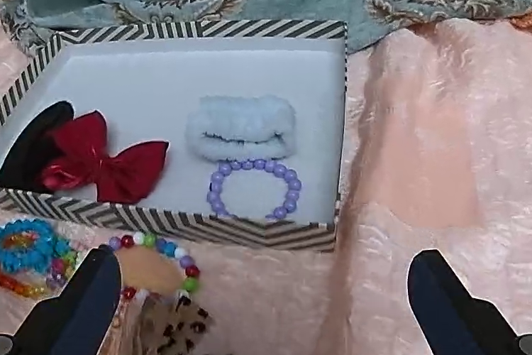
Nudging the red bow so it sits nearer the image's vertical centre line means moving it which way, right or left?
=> Right.
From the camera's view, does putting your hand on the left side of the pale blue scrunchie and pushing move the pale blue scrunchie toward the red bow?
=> No.
